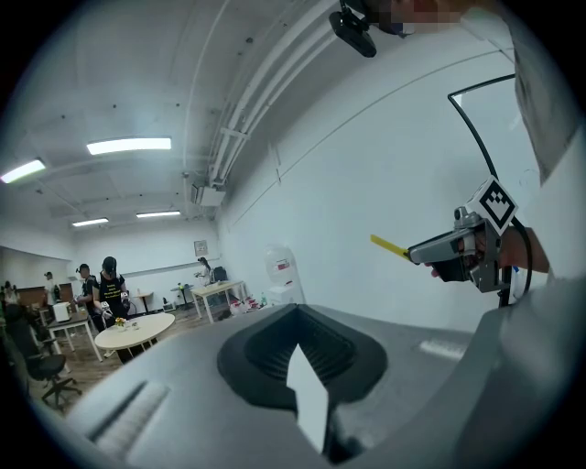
the surface at (179, 229) camera depth: 13 ft.
the surface at (325, 281) camera depth: 4 ft.
the surface at (255, 184) camera depth: 7 ft.
the surface at (272, 179) camera depth: 6 ft.
